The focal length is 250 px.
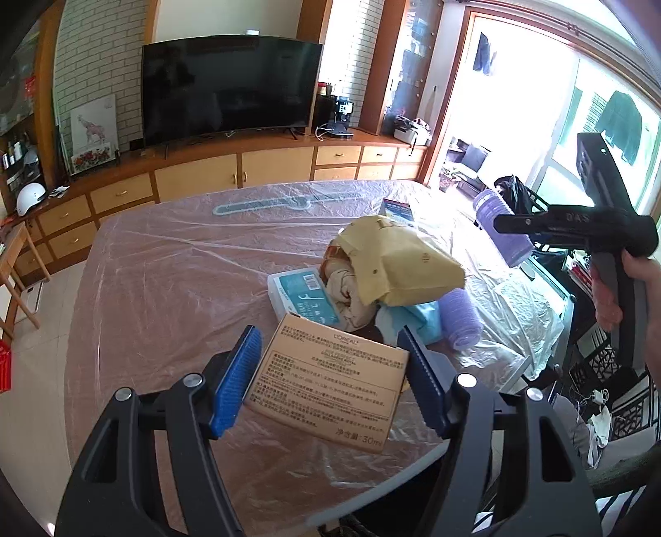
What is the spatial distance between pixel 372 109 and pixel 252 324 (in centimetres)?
257.1

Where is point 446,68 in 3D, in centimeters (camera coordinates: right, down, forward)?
(120.5, -203.9, 174.8)

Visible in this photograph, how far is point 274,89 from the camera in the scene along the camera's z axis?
4.604 ft

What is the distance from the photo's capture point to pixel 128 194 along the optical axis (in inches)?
44.63

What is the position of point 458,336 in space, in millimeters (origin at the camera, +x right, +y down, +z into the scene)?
(131, 66, 226)

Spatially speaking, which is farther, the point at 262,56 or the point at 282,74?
the point at 282,74

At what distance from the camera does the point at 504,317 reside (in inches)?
11.32

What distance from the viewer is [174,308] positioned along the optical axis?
221 millimetres

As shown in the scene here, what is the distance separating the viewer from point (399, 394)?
8.6 centimetres

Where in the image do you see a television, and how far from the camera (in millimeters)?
(231,86), 1238 millimeters

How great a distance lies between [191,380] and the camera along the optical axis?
0.070 m

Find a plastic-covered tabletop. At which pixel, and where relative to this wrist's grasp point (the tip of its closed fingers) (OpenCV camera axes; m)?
(173, 289), offset (-0.165, -0.014, 0.107)

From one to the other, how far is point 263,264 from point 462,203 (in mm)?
2940

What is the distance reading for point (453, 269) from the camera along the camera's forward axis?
16.9 cm

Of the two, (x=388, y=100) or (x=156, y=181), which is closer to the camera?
(x=156, y=181)

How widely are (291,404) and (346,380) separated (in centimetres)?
2.3

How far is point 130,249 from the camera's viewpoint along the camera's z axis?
0.869 feet

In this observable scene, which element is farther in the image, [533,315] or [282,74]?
[282,74]

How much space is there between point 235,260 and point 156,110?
154.5 centimetres
